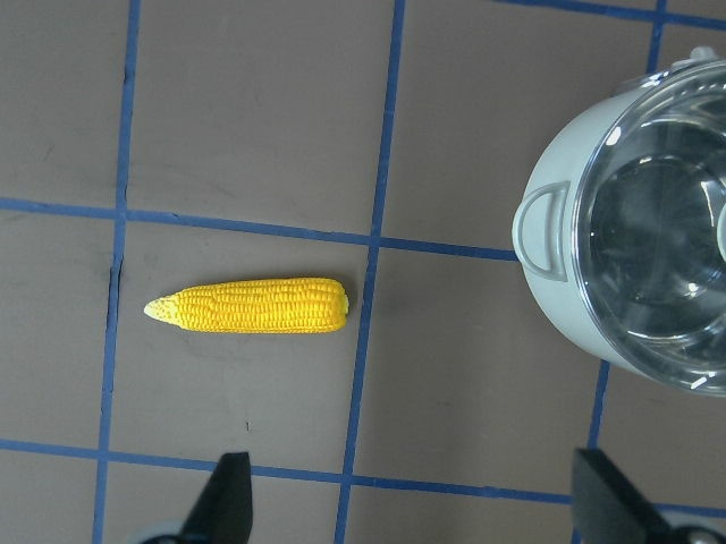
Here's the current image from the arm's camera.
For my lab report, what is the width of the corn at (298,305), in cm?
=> 4.5 centimetres.
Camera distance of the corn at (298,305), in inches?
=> 17.9 inches.
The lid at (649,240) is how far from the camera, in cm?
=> 46.0 centimetres.
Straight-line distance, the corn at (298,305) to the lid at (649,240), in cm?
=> 31.2 centimetres.
